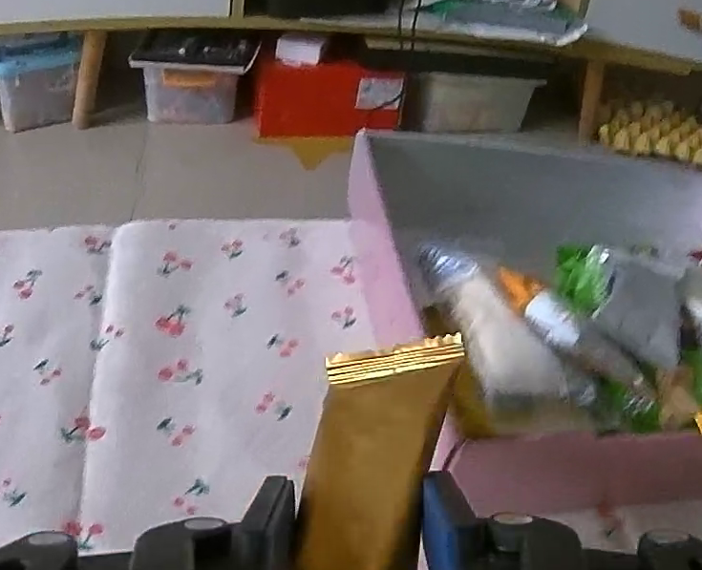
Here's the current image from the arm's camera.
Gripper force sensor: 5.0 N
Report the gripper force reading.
5.0 N

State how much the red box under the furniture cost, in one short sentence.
The photo can't tell me what the red box cost.

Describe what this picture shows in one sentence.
A gripper holds a shiny wrapped packet beside an open box of assorted packages, on a white cloth with a cherry pattern, with storage containers under a piece of furniture behind.

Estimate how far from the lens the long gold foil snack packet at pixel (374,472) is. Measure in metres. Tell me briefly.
0.141m or so.

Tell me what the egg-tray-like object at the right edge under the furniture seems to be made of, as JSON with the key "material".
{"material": "molded pulp or cardboard"}

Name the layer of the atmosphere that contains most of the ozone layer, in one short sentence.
Most of the ozone layer is in the stratosphere.

